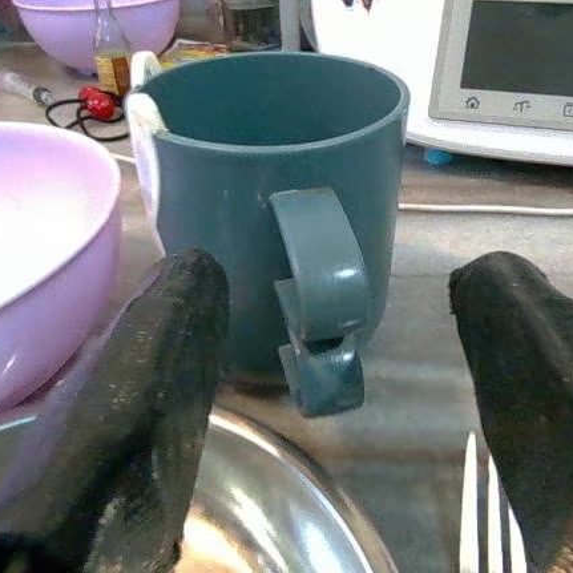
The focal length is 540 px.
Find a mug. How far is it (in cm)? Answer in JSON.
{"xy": [269, 153], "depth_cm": 11.9}
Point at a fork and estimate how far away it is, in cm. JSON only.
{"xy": [469, 543], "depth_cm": 12.8}
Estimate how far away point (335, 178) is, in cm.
12.6
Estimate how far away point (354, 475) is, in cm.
14.3
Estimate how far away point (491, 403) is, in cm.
8.5
